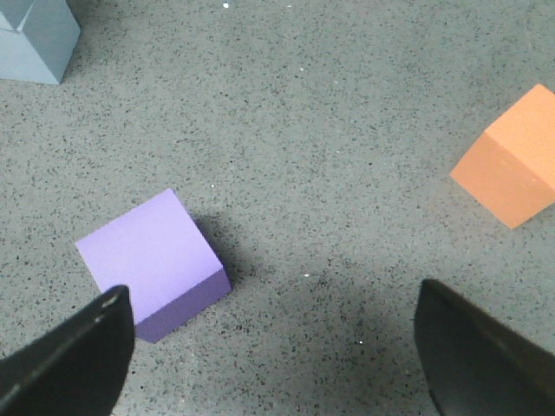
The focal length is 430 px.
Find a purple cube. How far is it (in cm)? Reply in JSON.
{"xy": [152, 260], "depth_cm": 23.8}
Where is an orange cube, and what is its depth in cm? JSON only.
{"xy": [512, 160], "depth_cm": 27.1}
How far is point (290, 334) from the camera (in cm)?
27.9
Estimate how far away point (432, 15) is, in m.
0.40
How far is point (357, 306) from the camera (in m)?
0.29
